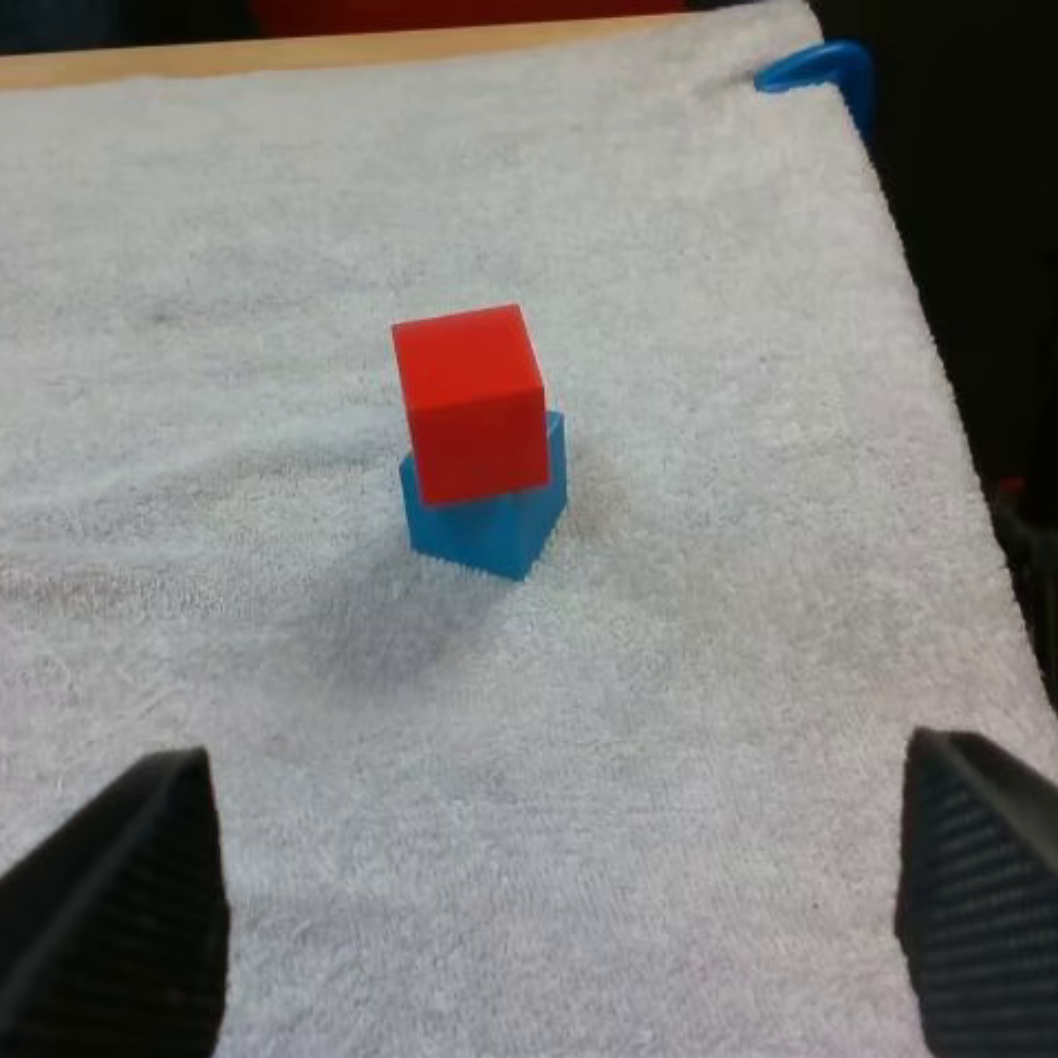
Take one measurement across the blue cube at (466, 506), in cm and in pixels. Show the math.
True size ≈ 5.3 cm
Opposite edges: (406, 516), (565, 491)
Size in the image = √((565 - 406)² + (516 - 491)²) = 161 px
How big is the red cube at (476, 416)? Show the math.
True size ≈ 5.6 cm
Opposite edges: (459, 313), (490, 495)
Size in the image = √((490 - 459)² + (495 - 313)²) = 185 px
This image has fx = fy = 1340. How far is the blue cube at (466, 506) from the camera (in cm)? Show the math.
Distance = focal length · true size / size in the image = 1340 · 5.3 / 161 = 44.1 cm
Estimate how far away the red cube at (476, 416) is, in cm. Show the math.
Distance = focal length · true size / size in the image = 1340 · 5.6 / 185 = 40.6 cm
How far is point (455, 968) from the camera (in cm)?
34.2
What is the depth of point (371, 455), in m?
0.477
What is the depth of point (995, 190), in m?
1.141
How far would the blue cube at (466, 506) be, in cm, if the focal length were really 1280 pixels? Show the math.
Distance = focal length · true size / size in the image = 1280 · 5.3 / 161 = 42.1 cm
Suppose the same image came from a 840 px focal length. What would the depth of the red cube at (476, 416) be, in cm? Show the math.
Distance = focal length · true size / size in the image = 840 · 5.6 / 185 = 25.4 cm
